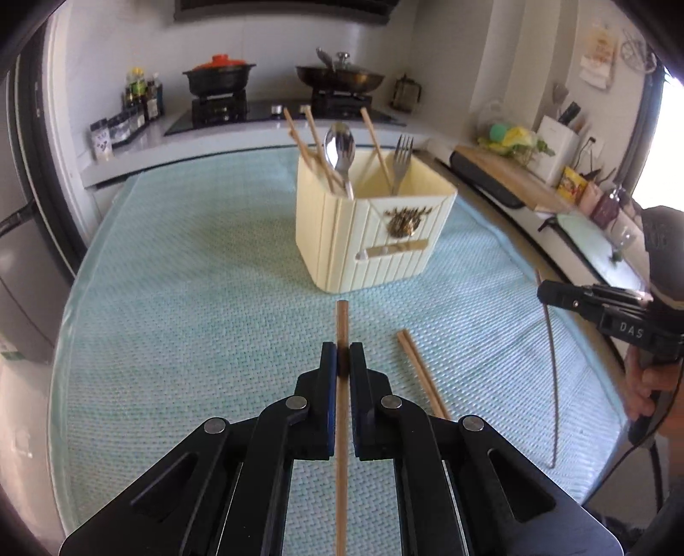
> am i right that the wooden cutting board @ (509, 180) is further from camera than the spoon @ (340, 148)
yes
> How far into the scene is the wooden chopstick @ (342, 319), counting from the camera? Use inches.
approx. 5.2 in
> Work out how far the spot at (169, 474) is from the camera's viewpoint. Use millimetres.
approx. 43 mm
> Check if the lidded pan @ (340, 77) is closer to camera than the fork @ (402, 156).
no
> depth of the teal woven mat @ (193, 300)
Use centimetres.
approx. 27.4 cm
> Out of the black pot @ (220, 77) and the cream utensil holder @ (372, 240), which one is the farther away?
the black pot
